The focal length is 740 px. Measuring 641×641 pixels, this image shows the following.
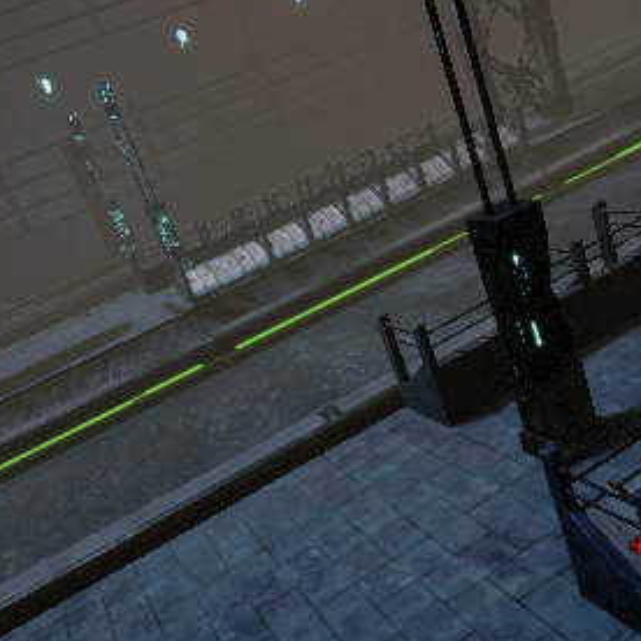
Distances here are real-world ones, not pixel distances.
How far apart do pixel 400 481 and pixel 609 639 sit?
303cm

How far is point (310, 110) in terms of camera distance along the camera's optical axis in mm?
34252

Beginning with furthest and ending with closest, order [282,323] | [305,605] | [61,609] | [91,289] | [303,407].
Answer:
[91,289], [282,323], [303,407], [61,609], [305,605]

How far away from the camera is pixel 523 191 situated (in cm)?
1947

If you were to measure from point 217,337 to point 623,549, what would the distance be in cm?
1244

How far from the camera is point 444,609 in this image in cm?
586

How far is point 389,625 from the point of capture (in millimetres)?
5908

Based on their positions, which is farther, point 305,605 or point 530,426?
point 530,426

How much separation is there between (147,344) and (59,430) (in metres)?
3.11

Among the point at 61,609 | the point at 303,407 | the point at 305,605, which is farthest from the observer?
the point at 303,407

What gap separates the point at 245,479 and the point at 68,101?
24.7 m

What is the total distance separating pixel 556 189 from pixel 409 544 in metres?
15.4

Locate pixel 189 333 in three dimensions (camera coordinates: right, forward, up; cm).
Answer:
(-323, 1814, -36)

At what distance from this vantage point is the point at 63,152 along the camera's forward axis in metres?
30.1

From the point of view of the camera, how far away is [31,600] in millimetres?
9138

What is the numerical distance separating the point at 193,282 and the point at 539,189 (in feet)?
30.9

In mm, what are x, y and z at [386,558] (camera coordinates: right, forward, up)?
(597, 6711, -2193)

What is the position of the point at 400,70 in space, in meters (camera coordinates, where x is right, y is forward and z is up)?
(3.75, 35.83, 11.72)

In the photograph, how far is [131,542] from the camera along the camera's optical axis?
9.57 m

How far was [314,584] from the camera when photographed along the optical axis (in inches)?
265

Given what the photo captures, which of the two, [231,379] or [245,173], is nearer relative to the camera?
[231,379]

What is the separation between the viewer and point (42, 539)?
12.0m

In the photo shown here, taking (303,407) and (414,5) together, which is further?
(414,5)
